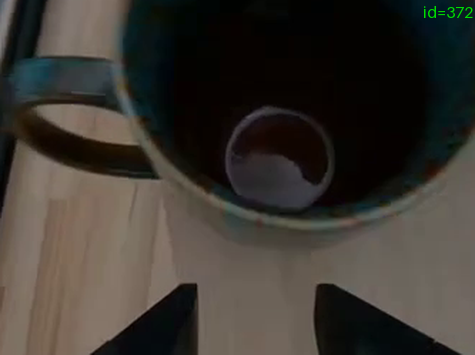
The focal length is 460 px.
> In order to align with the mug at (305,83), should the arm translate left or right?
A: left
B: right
B
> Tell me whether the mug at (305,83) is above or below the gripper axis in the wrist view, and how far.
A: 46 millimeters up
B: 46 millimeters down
A
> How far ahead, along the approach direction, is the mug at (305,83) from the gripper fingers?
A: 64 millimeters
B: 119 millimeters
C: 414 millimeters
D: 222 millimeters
B
